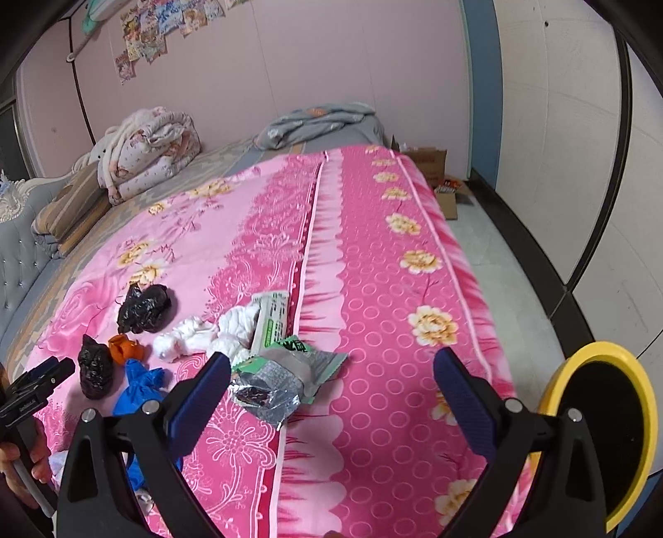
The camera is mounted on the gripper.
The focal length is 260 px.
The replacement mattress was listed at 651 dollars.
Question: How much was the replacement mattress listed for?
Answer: 651 dollars

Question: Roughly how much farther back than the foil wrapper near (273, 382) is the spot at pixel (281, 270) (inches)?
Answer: 6.1 in more distance.

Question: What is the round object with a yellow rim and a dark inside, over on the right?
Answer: It looks like a yellow bin or bucket with a dark interior.

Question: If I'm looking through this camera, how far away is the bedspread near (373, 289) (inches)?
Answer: 10.5 in or so.

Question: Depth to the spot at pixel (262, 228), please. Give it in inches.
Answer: It's 15.8 in away.

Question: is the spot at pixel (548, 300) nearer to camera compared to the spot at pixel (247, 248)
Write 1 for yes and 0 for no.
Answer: 0

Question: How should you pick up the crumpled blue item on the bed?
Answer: Pinch a raised fold gently and lift it slowly, so you don't snag the cloth underneath.

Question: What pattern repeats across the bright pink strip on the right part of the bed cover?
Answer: Small circles, with pale flowers

